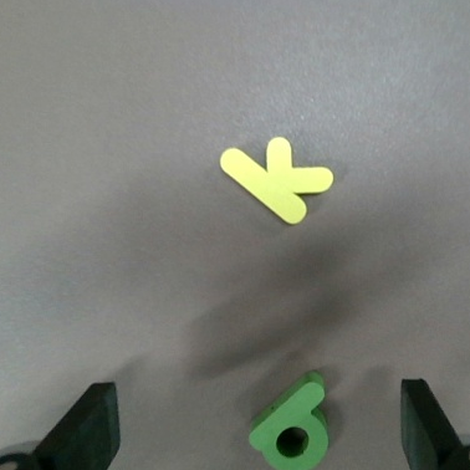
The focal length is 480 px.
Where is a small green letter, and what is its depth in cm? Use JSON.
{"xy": [291, 429], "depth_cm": 17.3}
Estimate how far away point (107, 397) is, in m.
0.141
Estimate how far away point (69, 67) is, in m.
0.161
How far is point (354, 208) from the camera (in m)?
0.164
